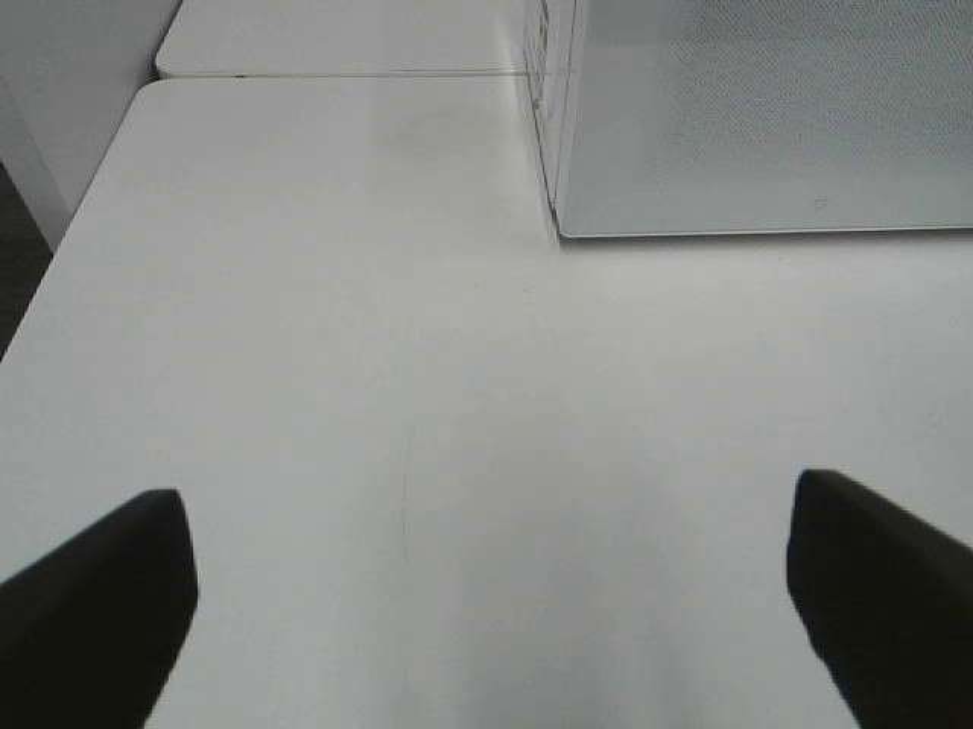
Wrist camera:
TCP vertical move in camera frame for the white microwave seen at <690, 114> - up
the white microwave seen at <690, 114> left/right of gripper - right
